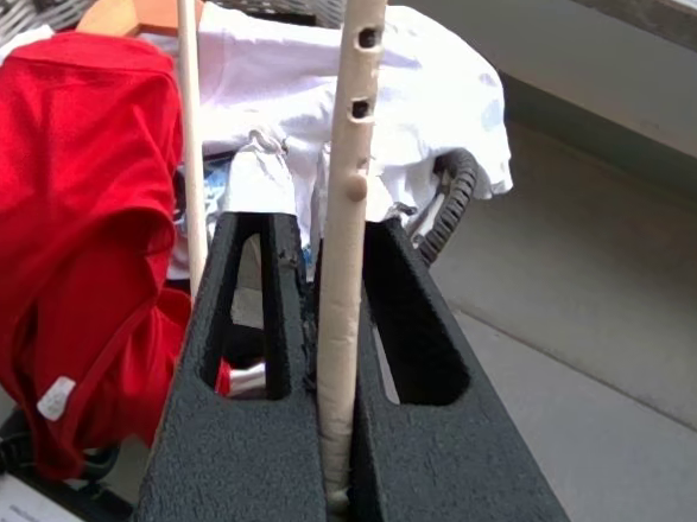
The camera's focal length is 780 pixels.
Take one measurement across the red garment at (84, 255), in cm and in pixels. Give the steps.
Actual size ≈ 25.2 cm
Endpoints: (19, 49), (143, 439)
Size in pixels = √((143 − 19)² + (439 − 49)²) = 409 px
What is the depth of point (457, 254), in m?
0.84
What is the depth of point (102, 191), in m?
0.44
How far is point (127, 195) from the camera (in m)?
0.44
